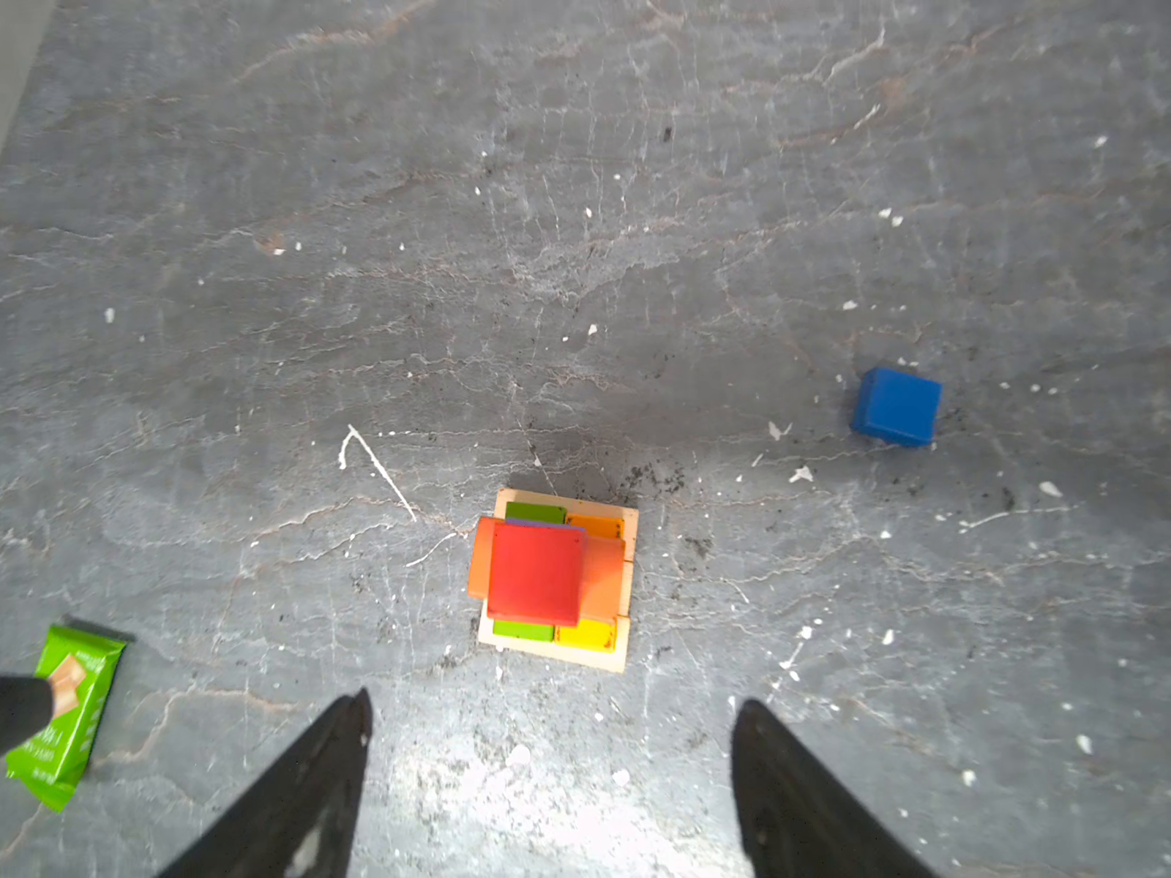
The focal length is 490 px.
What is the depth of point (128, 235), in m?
0.349
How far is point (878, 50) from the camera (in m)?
0.284
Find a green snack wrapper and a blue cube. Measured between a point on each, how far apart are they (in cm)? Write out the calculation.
Green snack wrapper: at (79, 660), depth ≈ 28.5 cm
Blue cube: at (899, 400), depth ≈ 23.8 cm
Gap in the image plane ≈ 46.2 cm
Depth gap = 28.5 - 23.8 = 4.7 cm
Total distance = sqrt(gap in the image plane^2 + depth gap^2) = sqrt(46.2^2 + 4.7^2) = 46.4 cm
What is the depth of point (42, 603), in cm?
31.1
